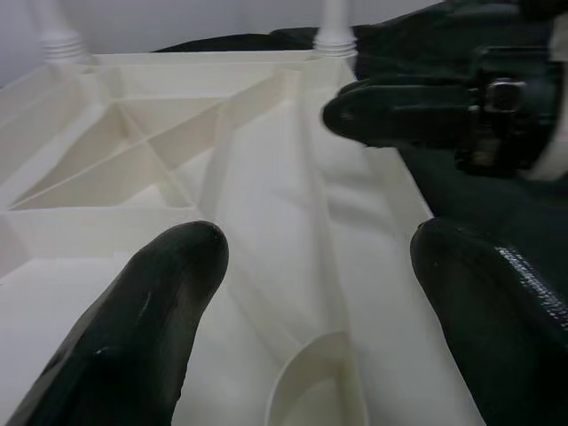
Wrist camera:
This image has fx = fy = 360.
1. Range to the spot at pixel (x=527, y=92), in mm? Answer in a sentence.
In camera coordinates, the spot at pixel (x=527, y=92) has a depth of 152 mm.
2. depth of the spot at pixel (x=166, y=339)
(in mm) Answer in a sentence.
The spot at pixel (x=166, y=339) appears at a camera distance of 64 mm.
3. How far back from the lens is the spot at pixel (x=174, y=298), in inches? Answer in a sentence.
The distance from the camera to the spot at pixel (x=174, y=298) is 2.6 in.
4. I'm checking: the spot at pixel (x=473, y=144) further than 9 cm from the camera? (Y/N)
Y
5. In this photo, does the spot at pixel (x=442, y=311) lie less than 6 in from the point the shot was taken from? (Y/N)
Y
